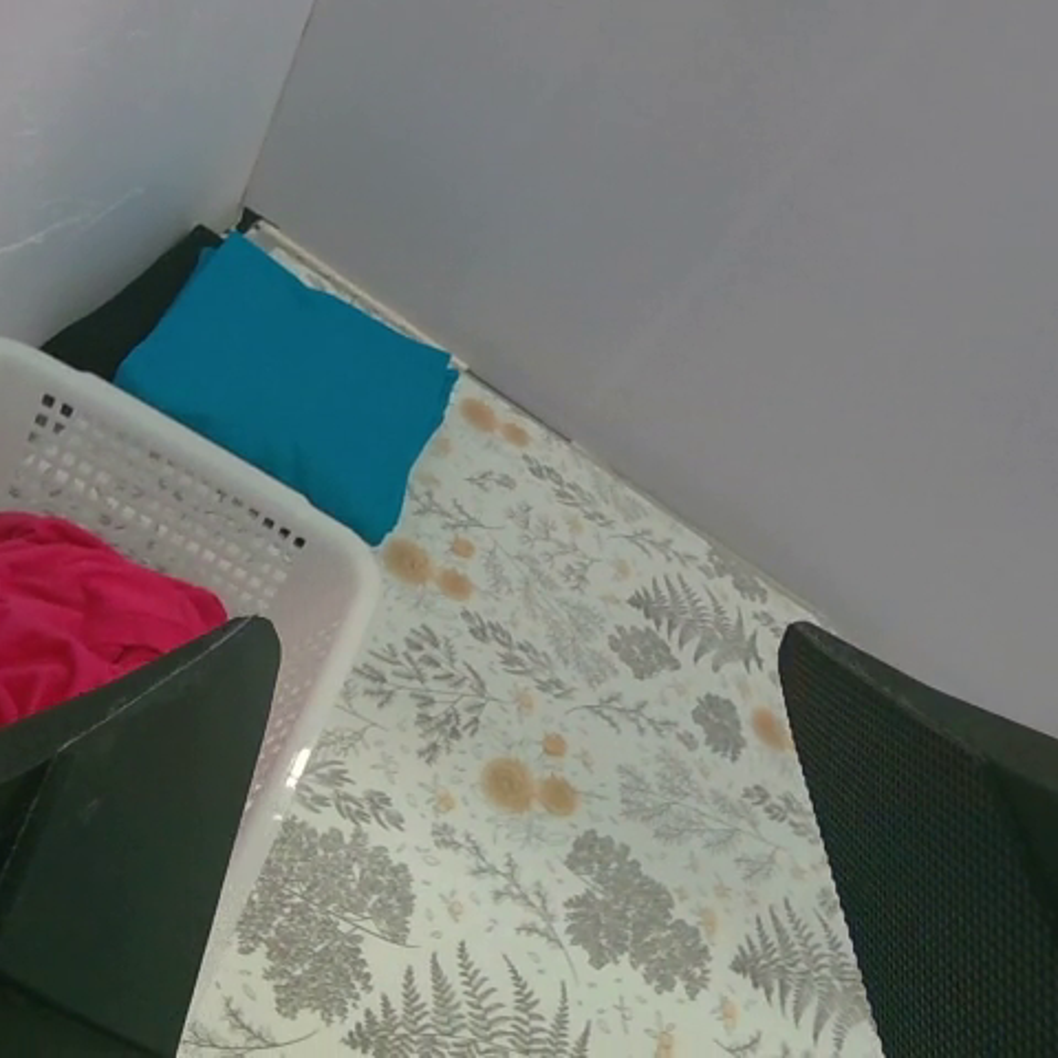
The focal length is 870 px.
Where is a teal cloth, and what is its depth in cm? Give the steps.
Location: (274, 369)
Edge pixels: (175, 303), (417, 454)
Apparent size = √((417 - 175)² + (454 - 303)²) = 285 px
Real size ≈ 20.4 cm
Distance = focal length × real size / apparent size = 870 × 20.4 / 285 = 62.3 cm
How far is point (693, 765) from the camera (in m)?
0.69
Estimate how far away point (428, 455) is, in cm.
73.8
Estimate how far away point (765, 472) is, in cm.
85.7
